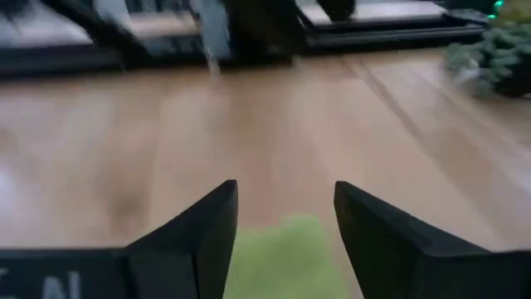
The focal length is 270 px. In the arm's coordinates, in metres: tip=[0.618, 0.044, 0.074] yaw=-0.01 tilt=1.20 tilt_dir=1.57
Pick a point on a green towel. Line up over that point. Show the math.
Green towel: pixel (283, 266)
Spot straight below the gripper: (285, 277)
Error right in the image: about -0.001 m
Error up in the image: about 0.006 m
Image right, in the arm's axes = (cos(yaw), sin(yaw)) = (cos(-0.01), sin(-0.01)) = (1.000, -0.010)
Image up, in the arm's axes = (-sin(yaw), cos(yaw)) = (0.010, 1.000)
Move = error right * image right + error up * image up = -0.001 * (1.000, -0.010) + 0.006 * (0.010, 1.000) = (-0.001, 0.006) m
Target = tip + move = (0.618, 0.044) + (-0.001, 0.006) = (0.617, 0.050) m
Length of the move = sqrt((-0.001)^2 + 0.006^2) = 0.006 m
Lined up before moving (within 0.02 m)? 0.006 < 0.02, so yes
